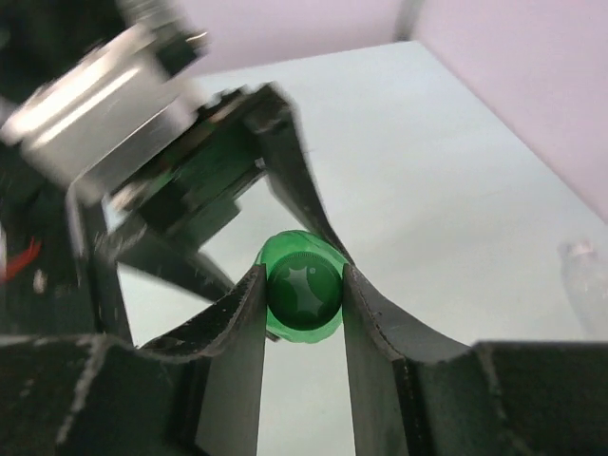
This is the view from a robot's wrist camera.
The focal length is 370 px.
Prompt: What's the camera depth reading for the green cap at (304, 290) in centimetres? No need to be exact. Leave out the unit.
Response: 14

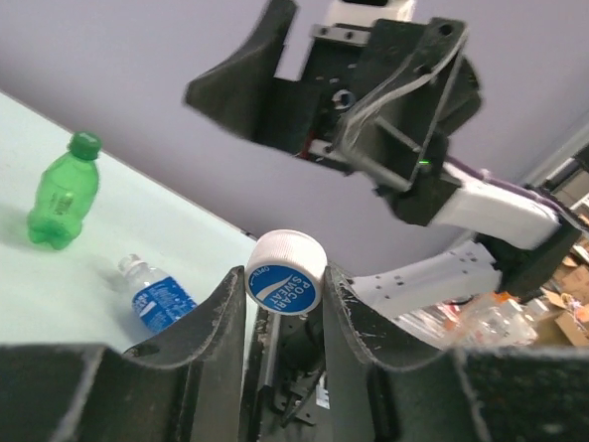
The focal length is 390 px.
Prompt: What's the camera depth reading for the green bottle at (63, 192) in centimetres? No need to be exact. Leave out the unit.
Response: 44

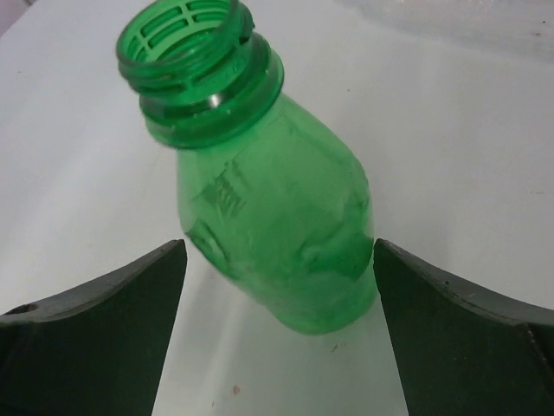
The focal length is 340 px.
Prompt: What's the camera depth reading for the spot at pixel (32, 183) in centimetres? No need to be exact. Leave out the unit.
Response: 32

